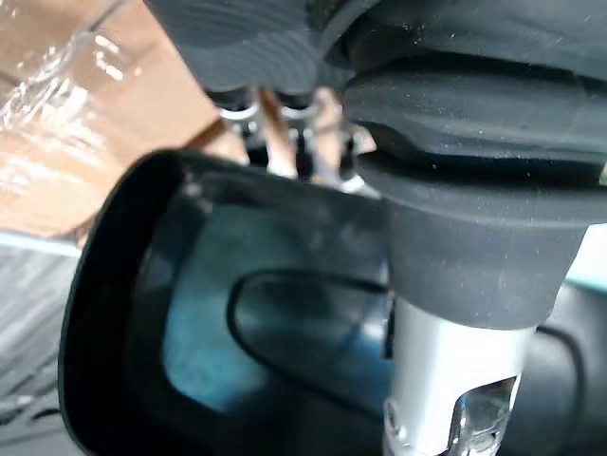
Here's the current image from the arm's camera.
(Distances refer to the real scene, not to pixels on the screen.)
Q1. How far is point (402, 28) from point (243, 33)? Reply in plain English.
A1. It's about 0.042m.

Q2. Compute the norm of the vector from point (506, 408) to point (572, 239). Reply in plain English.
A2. I get 0.050m.

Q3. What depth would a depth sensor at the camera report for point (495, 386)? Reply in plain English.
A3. Somewhere near 0.077m.

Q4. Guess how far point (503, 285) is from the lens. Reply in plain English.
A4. Its depth is about 0.065m.

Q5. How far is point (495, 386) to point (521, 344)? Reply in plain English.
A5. Roughly 0.013m.

